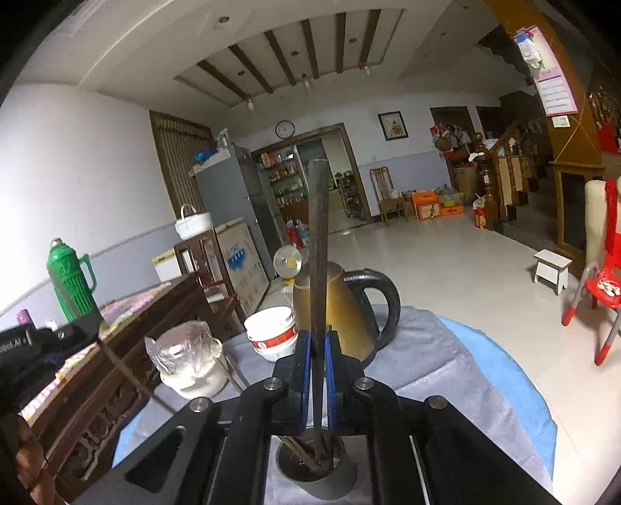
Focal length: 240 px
viewer distance to the point at (507, 188) (centimetres): 205.8
farthest of the point at (129, 213) and the point at (349, 415): point at (129, 213)
the grey cloth located at (426, 349) vs the point at (299, 386) closest: point at (299, 386)
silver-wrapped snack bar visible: No.
pixel of the kettle: (341, 306)
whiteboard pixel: Not in frame.
distance to the point at (294, 211) minus distance to the chopstick located at (319, 248) (centimetres): 435.7
